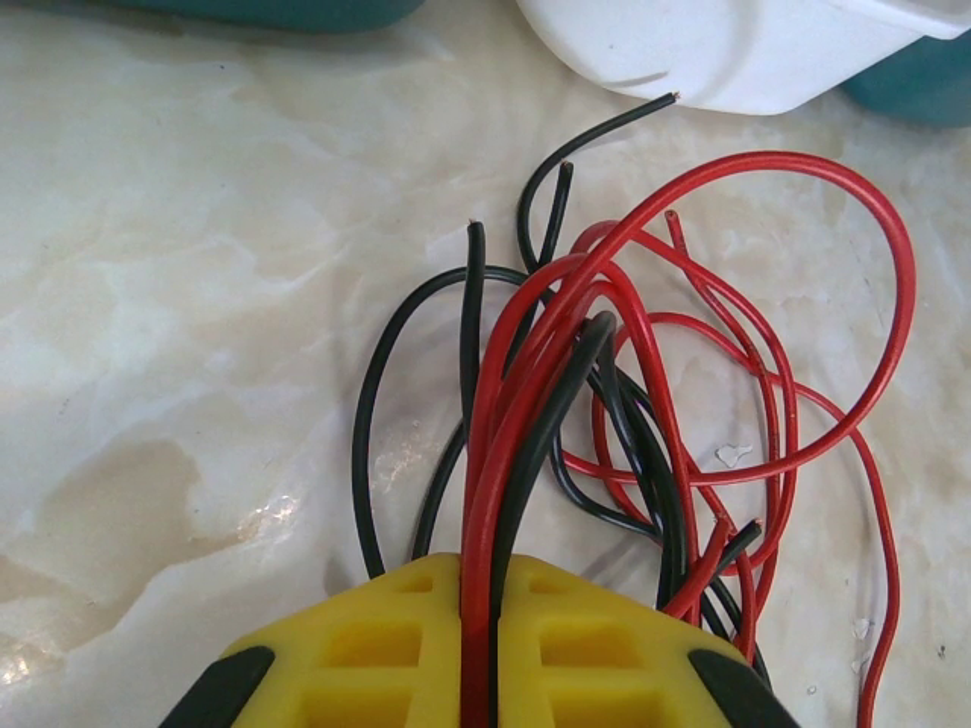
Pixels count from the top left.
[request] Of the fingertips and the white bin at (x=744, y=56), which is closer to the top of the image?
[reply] The white bin at (x=744, y=56) is closer to the top edge than the fingertips.
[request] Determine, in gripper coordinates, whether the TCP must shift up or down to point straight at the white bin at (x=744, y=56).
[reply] You'd move up.
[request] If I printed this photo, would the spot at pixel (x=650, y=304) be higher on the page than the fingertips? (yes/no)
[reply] Yes.
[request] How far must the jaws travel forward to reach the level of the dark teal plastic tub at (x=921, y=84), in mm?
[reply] About 205 mm.
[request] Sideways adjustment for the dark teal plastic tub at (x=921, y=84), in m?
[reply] My estimate is 0.184 m to the right.
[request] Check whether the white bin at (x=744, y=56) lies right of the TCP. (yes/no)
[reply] yes
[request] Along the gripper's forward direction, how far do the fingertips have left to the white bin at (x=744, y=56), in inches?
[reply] 4.9 in or so.
